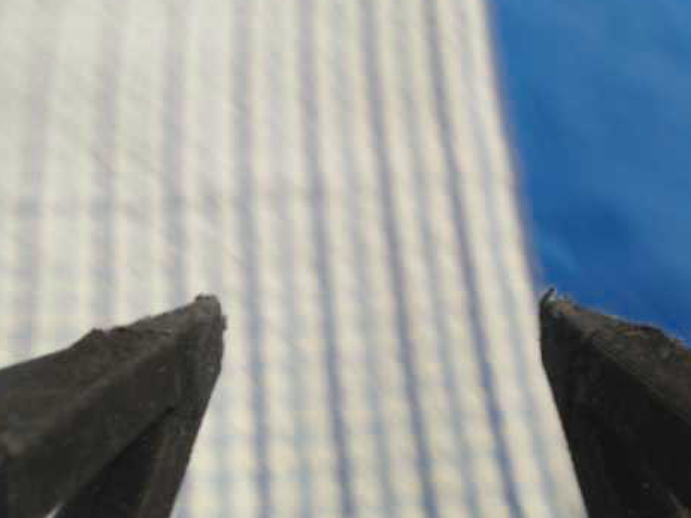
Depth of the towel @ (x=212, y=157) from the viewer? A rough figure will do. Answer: Around 391 millimetres.
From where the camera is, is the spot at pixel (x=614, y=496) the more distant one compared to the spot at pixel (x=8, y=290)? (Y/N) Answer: N.
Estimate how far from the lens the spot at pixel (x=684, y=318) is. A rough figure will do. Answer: Around 348 millimetres.
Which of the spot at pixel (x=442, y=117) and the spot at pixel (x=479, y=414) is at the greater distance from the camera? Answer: The spot at pixel (x=442, y=117).
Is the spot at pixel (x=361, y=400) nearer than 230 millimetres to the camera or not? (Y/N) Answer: N.
